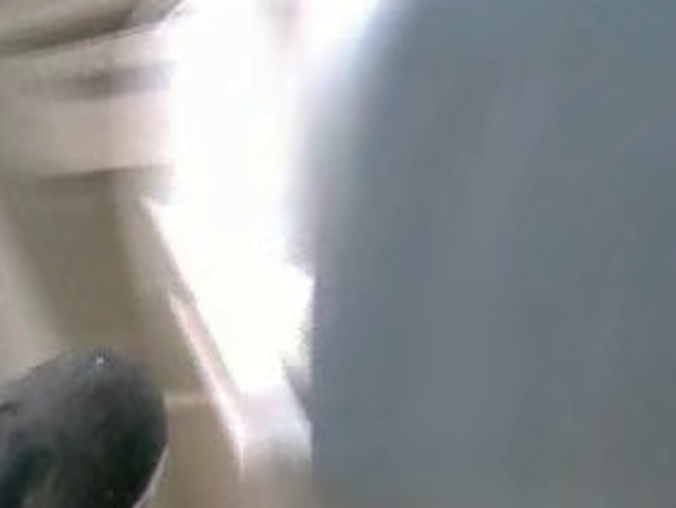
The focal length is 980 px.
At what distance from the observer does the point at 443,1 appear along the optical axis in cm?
8.1

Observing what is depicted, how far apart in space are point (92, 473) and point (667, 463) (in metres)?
0.05

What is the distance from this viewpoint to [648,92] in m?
0.09

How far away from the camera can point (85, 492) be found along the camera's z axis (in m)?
0.08

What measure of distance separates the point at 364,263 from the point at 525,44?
0.91 inches

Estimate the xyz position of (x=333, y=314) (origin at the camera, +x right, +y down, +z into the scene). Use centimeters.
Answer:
(0.0, 0.5, 8.3)

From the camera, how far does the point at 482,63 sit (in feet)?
0.27

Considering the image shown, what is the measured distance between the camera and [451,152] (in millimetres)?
85

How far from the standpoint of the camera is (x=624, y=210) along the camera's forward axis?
0.09 meters

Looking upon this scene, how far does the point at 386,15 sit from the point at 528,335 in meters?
0.03

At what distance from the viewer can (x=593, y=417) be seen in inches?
3.62

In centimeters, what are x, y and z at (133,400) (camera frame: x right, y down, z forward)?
(-2.0, 1.4, 9.5)

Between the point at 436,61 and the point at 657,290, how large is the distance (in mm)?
31

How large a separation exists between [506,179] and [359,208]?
0.01m

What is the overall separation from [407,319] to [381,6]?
27mm

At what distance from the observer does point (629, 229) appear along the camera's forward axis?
0.09 meters

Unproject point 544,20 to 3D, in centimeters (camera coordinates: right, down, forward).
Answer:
(1.7, -1.9, 8.1)

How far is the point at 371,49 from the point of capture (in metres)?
0.08
